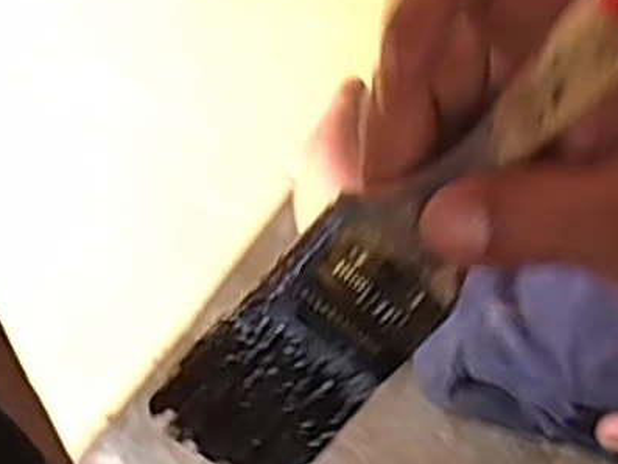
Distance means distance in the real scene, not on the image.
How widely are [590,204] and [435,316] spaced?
50mm

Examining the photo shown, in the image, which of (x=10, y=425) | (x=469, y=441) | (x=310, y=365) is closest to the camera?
(x=310, y=365)

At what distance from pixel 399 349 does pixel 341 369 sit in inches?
0.62

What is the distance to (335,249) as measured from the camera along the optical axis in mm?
233

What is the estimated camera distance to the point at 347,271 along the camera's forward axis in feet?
0.772

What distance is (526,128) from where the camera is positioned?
22.7 cm

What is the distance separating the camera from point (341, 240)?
231 mm

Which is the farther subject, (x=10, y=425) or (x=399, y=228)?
(x=10, y=425)

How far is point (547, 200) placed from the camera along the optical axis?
22.1cm

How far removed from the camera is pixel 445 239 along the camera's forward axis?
0.225 meters

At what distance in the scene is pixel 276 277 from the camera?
0.770 ft

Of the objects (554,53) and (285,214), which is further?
(285,214)

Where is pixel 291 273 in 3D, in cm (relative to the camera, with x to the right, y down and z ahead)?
(-0.4, 1.0, 23.4)

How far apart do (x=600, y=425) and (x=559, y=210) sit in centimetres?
39.7

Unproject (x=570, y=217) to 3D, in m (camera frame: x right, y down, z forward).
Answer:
(0.060, -0.003, 0.220)

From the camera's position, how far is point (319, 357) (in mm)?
242

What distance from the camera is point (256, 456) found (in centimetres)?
25.0

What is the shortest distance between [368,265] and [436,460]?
0.443 metres

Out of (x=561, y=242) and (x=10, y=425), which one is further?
(x=10, y=425)

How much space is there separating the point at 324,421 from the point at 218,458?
29 millimetres

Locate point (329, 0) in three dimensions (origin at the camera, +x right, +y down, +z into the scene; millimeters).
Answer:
(26, -300, 1219)

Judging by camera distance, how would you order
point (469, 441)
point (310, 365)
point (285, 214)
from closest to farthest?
point (310, 365), point (469, 441), point (285, 214)
